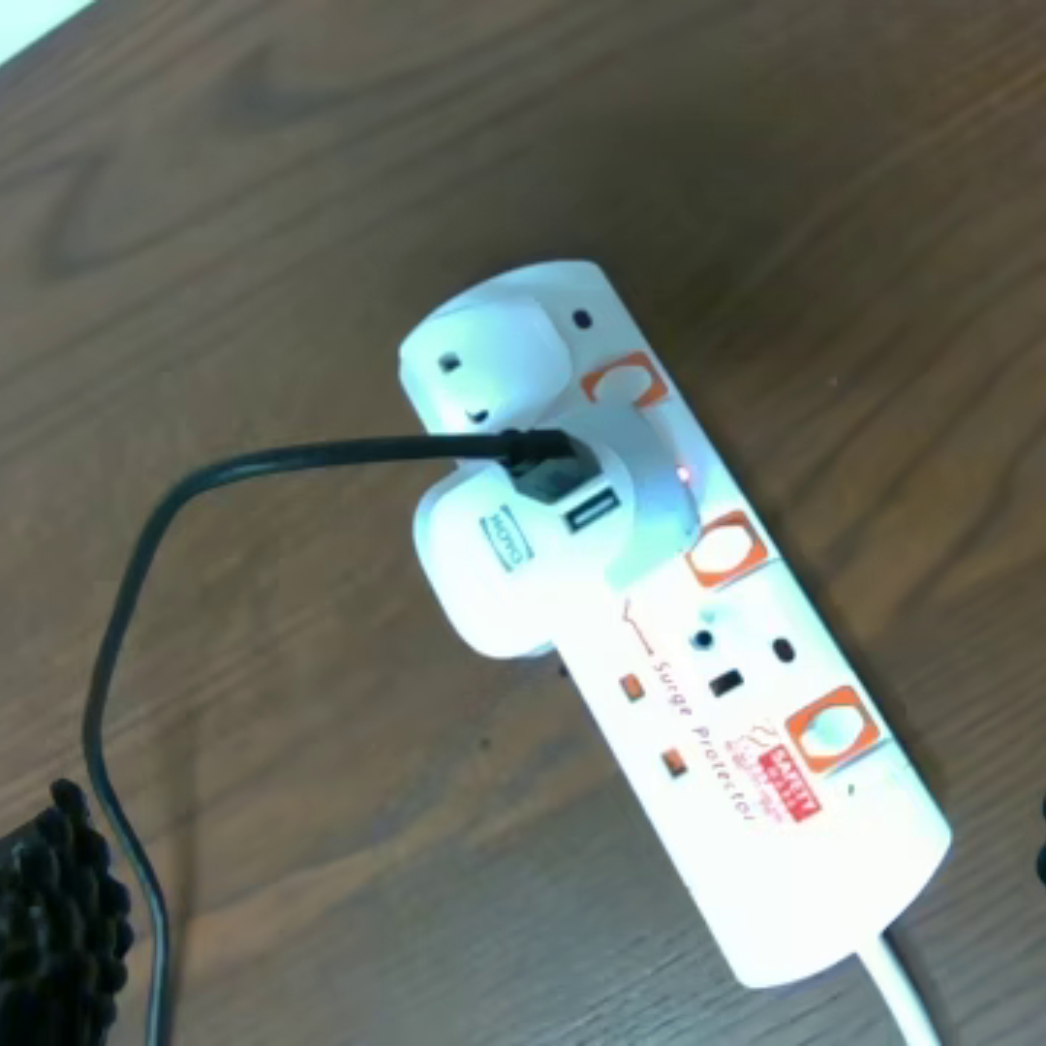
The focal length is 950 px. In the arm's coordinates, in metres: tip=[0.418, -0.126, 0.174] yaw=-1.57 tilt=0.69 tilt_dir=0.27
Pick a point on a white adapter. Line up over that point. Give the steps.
White adapter: at (599, 562)
Going straight down, the gripper lands at: (681, 789)
Offset right in the image: about -0.015 m
Offset up in the image: about 0.054 m
Image right, in the arm's axes = (cos(yaw), sin(yaw)) = (cos(-1.57), sin(-1.57)) = (0.001, -1.000)
Image up, in the arm's axes = (-sin(yaw), cos(yaw)) = (1.000, 0.001)
Move = offset right * image right + offset up * image up = -0.015 * (0.001, -1.000) + 0.054 * (1.000, 0.001) = (0.054, 0.015) m
New position = tip + move = (0.418, -0.126) + (0.054, 0.015) = (0.472, -0.111) m
Length of the move = sqrt(0.054^2 + 0.015^2) = 0.056 m
Lined up already (within 0.02 m)? 0.056 >= 0.02, so no
